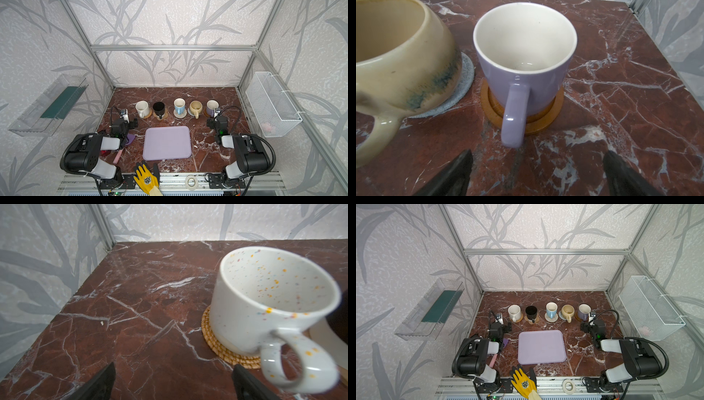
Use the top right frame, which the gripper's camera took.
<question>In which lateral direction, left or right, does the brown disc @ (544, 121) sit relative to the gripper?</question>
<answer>Right</answer>
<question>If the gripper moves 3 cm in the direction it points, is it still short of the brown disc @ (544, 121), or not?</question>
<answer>Yes</answer>
